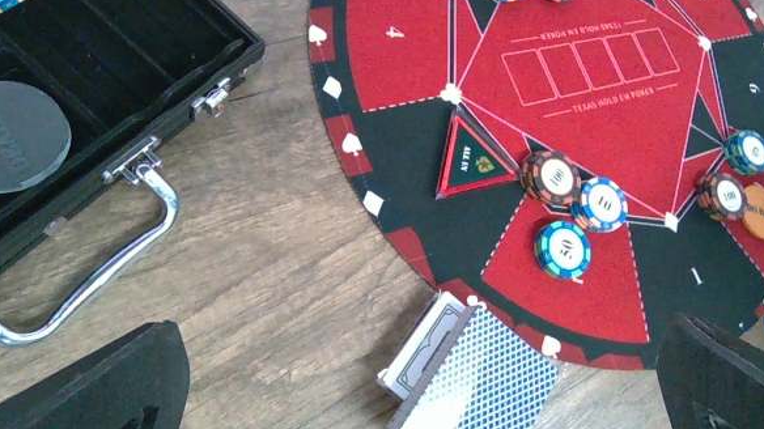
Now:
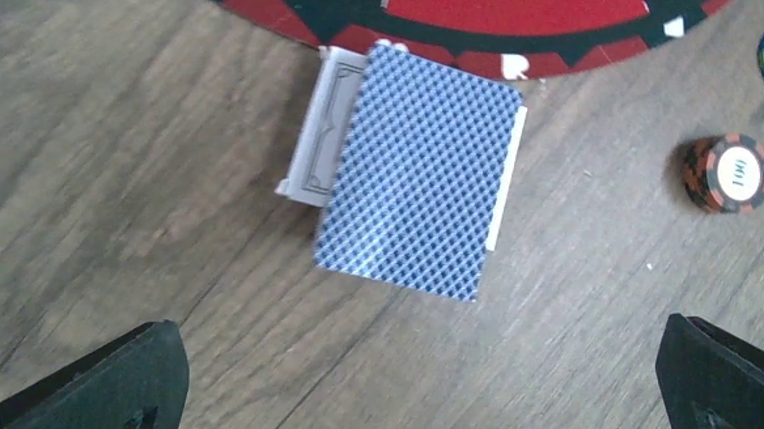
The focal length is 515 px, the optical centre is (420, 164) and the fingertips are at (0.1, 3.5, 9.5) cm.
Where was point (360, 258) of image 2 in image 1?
out of view
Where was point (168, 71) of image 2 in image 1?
[336, 263]
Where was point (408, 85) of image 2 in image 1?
[491, 339]
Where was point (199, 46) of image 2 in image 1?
[361, 255]
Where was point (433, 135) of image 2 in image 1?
[496, 379]
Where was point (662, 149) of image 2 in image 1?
out of view
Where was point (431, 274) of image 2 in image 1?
out of view
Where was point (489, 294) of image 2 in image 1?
out of view
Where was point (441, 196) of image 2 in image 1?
[488, 424]
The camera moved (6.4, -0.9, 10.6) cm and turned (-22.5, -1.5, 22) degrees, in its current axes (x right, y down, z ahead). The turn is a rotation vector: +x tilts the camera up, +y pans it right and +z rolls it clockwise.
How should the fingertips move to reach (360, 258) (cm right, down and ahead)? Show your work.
Same point in image 1: out of view, so can't triangulate
Estimated depth ≈ 18.6 cm
Right of the camera = (x - centre x) × depth / focal length = (360 - 420) × 18.6 / 515 = -2.2 cm
Down from the camera = (y - centre y) × depth / focal length = (258 - 164) × 18.6 / 515 = 3.4 cm
From the fingertips = (right, down, depth) - fingertips = (-2.2, 3.4, 18.6) - (0.1, 3.5, 9.5) = (-2.3, -0.1, 9.1) cm
Between the fingers? no
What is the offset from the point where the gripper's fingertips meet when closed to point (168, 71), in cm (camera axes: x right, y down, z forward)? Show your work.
Same point in image 1: (336, 263)
Lens distortion: small
Corrected for the turn = (336, 263) rotated by (22.5, 1.5, -22) degrees = (354, 85)
Parallax in x = 354 - 168 = 186 px
Pixels from centre = 354 - 420 = -66 px
Depth = (focal length × move right - pixels from centre × move ahead) / parallax = (515 × 6.4 - (-66) × 10.6) / 186 = (3296 - (-699.6)) / 186 = 3995.6 / 186 = 21.5 cm
Right of the camera = (x - centre x) × depth / focal length = (168 - 420) × 21.5 / 515 = -10.5 cm
Down from the camera = (y - centre y) × depth / focal length = (71 - 164) × 21.5 / 515 = -3.9 cm
From the fingertips = (right, down, depth) - fingertips = (-10.5, -3.9, 21.5) - (0.1, 3.5, 9.5) = (-10.6, -7.4, 12.0) cm
Between the fingers? no
